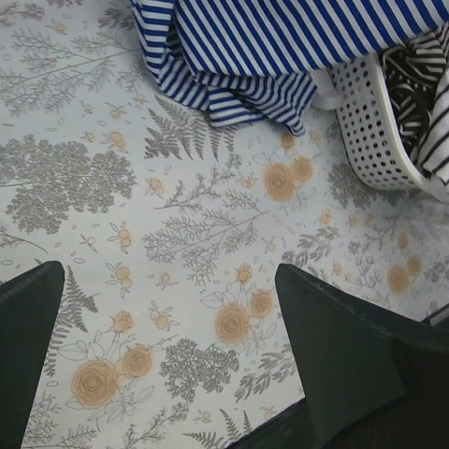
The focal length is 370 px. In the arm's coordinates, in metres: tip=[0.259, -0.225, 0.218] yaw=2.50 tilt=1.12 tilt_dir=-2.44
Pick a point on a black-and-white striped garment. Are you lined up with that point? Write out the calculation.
Black-and-white striped garment: pixel (446, 149)
Going straight down, the gripper lands at: (78, 287)
Offset right in the image: about 0.341 m
Offset up in the image: about 0.142 m
Image right, in the arm's axes = (cos(yaw), sin(yaw)) = (cos(2.50), sin(2.50)) = (-0.801, 0.598)
Image up, in the arm's axes = (-sin(yaw), cos(yaw)) = (-0.598, -0.801)
Move = offset right * image right + offset up * image up = 0.341 * (-0.801, 0.598) + 0.142 * (-0.598, -0.801) = (-0.358, 0.090) m
New position = tip + move = (0.259, -0.225) + (-0.358, 0.090) = (-0.099, -0.135) m
Length of the move = sqrt((-0.358)^2 + 0.090^2) = 0.369 m
Lined up (within 0.02 m)? 0.369 >= 0.02, so no
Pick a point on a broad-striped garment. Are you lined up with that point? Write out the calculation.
Broad-striped garment: pixel (234, 60)
Going straight down, the gripper lands at: (78, 287)
Offset right in the image: about 0.122 m
Offset up in the image: about 0.216 m
Image right, in the arm's axes = (cos(yaw), sin(yaw)) = (cos(2.50), sin(2.50)) = (-0.801, 0.598)
Image up, in the arm's axes = (-sin(yaw), cos(yaw)) = (-0.598, -0.801)
Move = offset right * image right + offset up * image up = 0.122 * (-0.801, 0.598) + 0.216 * (-0.598, -0.801) = (-0.227, -0.100) m
New position = tip + move = (0.259, -0.225) + (-0.227, -0.100) = (0.032, -0.325) m
Length of the move = sqrt((-0.227)^2 + (-0.100)^2) = 0.248 m
Lined up (within 0.02 m)? 0.248 >= 0.02, so no
